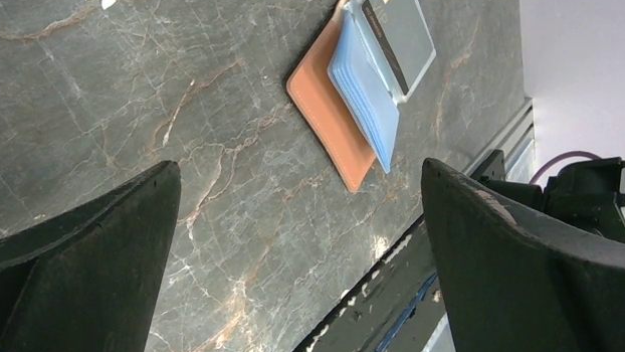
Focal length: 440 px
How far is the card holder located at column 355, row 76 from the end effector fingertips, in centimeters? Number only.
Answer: 10.9
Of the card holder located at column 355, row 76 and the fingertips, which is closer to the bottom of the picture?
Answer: the fingertips
